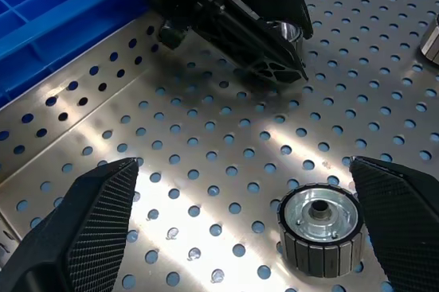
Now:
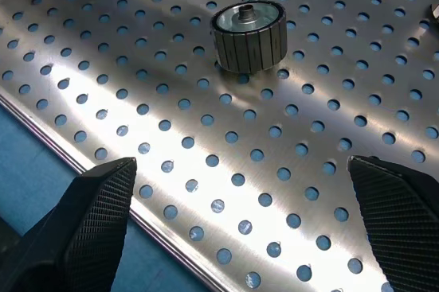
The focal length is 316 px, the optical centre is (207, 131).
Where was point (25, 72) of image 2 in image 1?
hidden
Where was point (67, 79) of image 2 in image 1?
hidden
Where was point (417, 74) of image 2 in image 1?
out of view
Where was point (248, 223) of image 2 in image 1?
out of view
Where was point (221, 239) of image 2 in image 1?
out of view
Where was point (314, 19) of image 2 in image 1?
hidden
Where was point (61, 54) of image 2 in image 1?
hidden
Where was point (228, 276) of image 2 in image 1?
out of view
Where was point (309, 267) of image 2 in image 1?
out of view
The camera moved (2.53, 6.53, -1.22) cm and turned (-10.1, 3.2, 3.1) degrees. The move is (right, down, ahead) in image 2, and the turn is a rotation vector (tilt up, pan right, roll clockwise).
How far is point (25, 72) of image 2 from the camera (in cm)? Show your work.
Same point in image 1: hidden, so can't triangulate
Depth: about 20.7 cm
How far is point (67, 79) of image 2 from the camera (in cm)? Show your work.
Same point in image 1: hidden, so can't triangulate
Depth: about 20.3 cm
